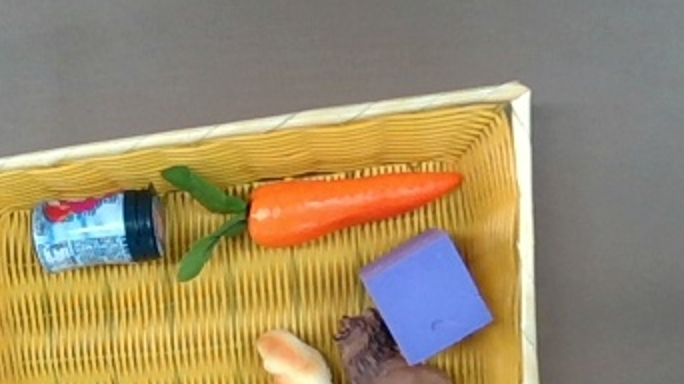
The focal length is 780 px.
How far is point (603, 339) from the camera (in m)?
0.540
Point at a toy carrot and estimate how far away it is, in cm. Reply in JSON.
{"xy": [295, 211], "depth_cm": 49.7}
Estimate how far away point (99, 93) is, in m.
0.532
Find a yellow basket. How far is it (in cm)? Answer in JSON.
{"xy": [95, 383], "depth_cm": 56.5}
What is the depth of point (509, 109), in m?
0.455
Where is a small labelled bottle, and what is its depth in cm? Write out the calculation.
Pixel: (113, 231)
Edges: (32, 238), (163, 222)
Apparent size = sqrt((163 - 32)^2 + (238 - 222)^2) = 132 px
Actual size ≈ 8.5 cm
Distance = focal length * actual size / apparent size = 780 * 8.5 / 132 = 50.2 cm
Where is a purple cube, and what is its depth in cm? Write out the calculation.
Pixel: (423, 291)
Edges: (399, 246), (453, 344)
Apparent size = sqrt((453 - 399)^2 + (344 - 246)^2) = 112 px
Actual size ≈ 7.0 cm
Distance = focal length * actual size / apparent size = 780 * 7.0 / 112 = 48.8 cm
